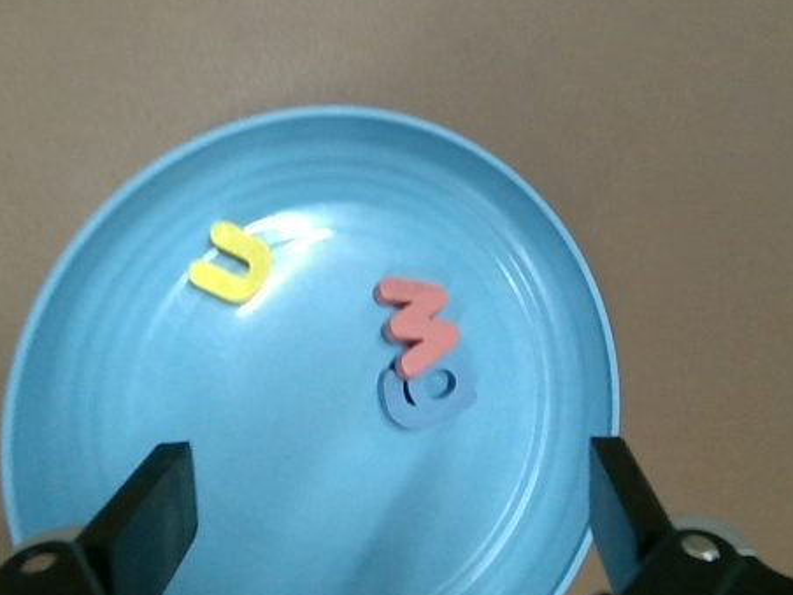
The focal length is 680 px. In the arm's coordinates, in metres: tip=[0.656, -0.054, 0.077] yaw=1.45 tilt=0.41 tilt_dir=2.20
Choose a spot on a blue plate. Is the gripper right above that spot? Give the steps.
Blue plate: at (339, 511)
Spot straight below the gripper: (339, 408)
Error right in the image: about 0.000 m
Error up in the image: about -0.034 m
Image right, in the arm's axes = (cos(yaw), sin(yaw)) = (cos(1.45), sin(1.45)) = (0.121, 0.993)
Image up, in the arm's axes = (-sin(yaw), cos(yaw)) = (-0.993, 0.121)
Move = error right * image right + error up * image up = 0.000 * (0.121, 0.993) + (-0.034) * (-0.993, 0.121) = (0.034, -0.004) m
Target = tip + move = (0.656, -0.054) + (0.034, -0.004) = (0.690, -0.058) m
Length of the move = sqrt(0.034^2 + (-0.004)^2) = 0.034 m
Lined up (within 0.02 m)? 0.034 >= 0.02, so no
